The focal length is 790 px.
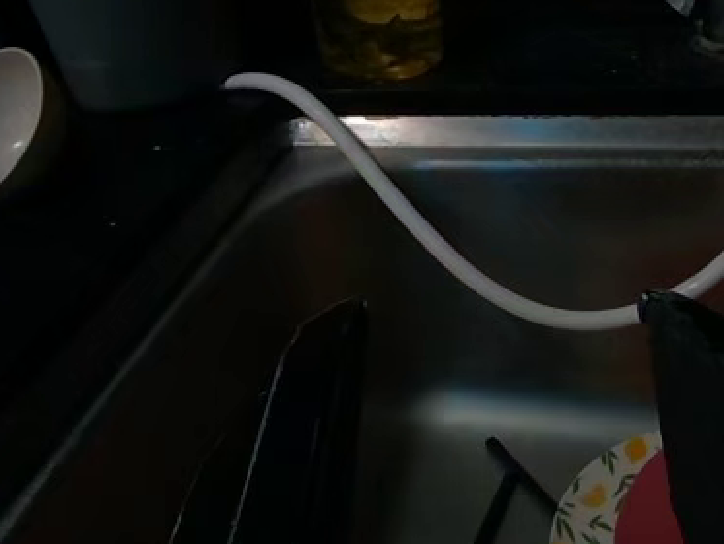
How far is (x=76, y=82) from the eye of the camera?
1.515ft

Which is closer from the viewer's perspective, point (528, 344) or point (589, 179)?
point (589, 179)

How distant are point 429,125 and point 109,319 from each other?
20.1 centimetres

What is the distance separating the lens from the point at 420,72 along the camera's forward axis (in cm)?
46.1

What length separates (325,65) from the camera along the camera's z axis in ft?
1.606

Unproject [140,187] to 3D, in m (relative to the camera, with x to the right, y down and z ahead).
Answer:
(-0.109, -0.043, 0.401)

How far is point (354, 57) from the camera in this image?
1.553ft

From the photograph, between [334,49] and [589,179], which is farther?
[334,49]

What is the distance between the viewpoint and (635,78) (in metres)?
0.417

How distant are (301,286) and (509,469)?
0.580 ft

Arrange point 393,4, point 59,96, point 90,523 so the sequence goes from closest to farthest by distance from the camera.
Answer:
point 90,523 < point 59,96 < point 393,4

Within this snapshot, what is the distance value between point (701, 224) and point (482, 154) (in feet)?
0.411

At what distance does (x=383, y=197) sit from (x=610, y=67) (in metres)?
0.150

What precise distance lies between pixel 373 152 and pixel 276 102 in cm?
7.1

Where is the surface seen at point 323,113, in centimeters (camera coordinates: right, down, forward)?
(-2.2, -9.1, 44.8)

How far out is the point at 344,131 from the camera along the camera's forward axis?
1.464 ft

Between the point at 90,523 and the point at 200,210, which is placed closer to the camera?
the point at 90,523

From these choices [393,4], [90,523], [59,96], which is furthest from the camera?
[393,4]

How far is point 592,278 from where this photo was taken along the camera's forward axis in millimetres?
447

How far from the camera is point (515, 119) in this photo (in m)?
0.427

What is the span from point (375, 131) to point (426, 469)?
21.4cm

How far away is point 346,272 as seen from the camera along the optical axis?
453 millimetres

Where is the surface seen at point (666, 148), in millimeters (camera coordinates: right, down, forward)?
(161, -65, 400)
